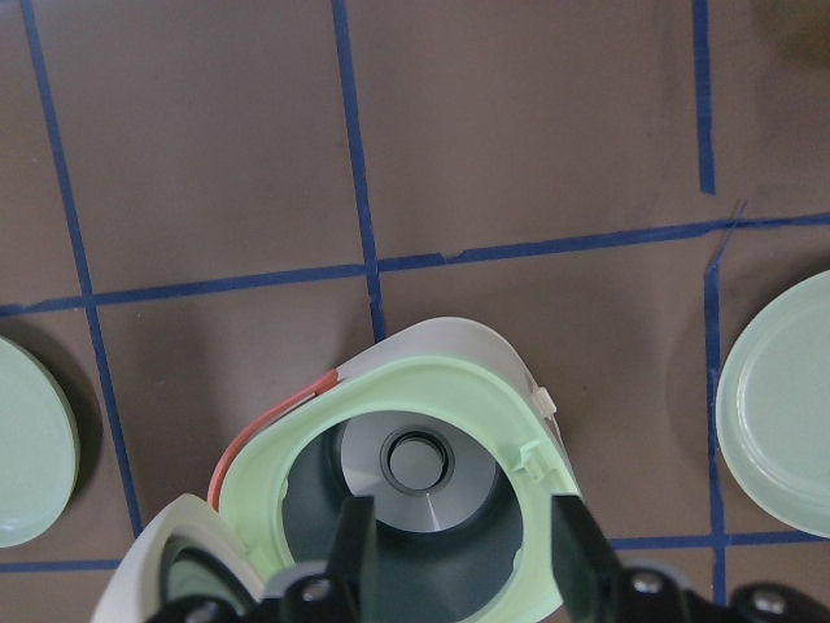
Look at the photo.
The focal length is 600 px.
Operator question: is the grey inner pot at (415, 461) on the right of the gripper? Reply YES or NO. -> NO
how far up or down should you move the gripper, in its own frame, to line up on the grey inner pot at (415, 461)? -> 7.2 centimeters down
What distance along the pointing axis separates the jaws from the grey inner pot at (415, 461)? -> 25.8 centimeters
